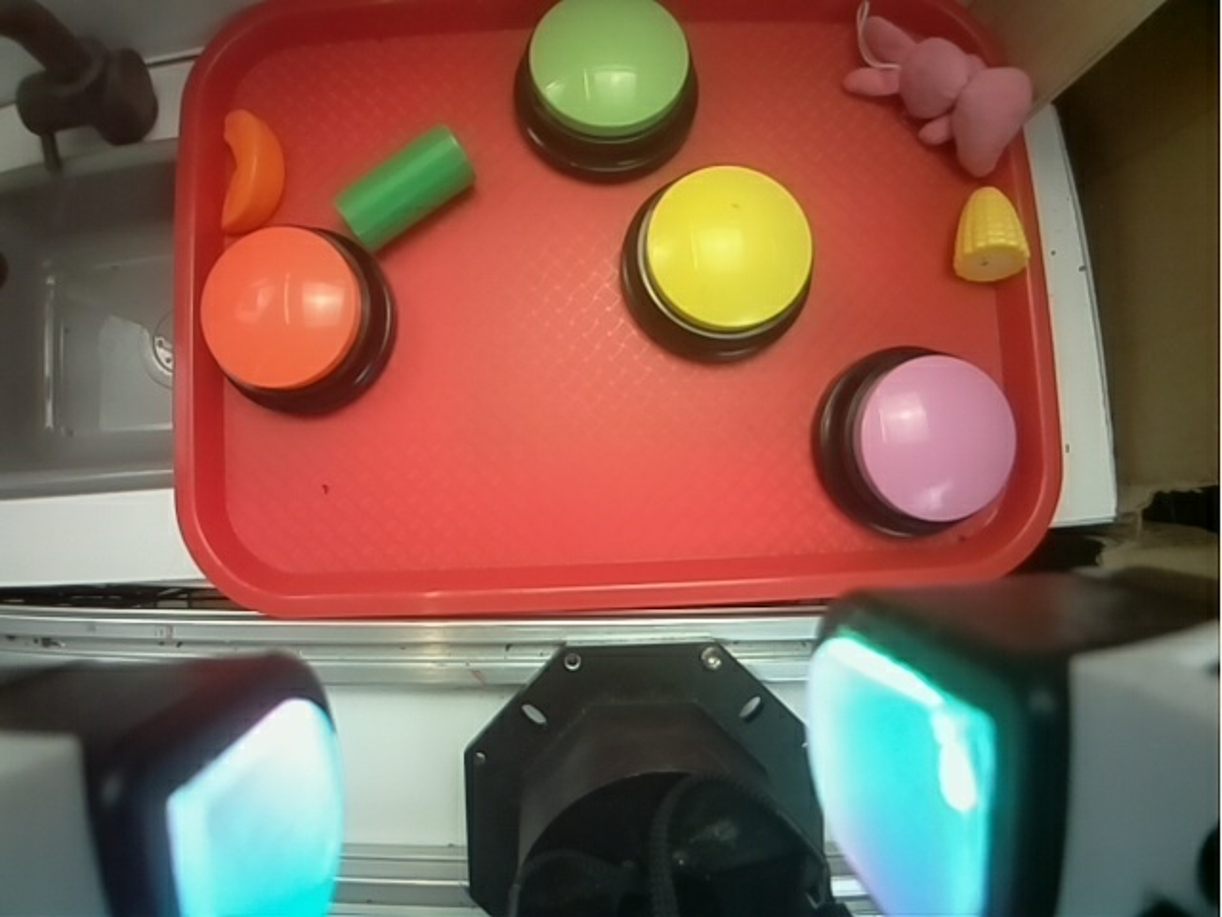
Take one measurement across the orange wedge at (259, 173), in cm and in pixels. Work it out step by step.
Actual span ≈ 2.7 cm
Edge pixels: (232, 172), (285, 174)
Apparent span = √((285 − 232)² + (174 − 172)²) = 53 px
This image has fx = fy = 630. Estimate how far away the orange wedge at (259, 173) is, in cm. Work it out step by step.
Distance = focal length × actual span ÷ apparent span = 630 × 2.7 ÷ 53 = 32.1 cm
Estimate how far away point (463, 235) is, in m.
0.334
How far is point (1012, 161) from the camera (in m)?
0.321
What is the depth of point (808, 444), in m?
0.329
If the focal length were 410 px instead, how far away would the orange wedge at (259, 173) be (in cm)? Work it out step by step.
Distance = focal length × actual span ÷ apparent span = 410 × 2.7 ÷ 53 = 20.9 cm
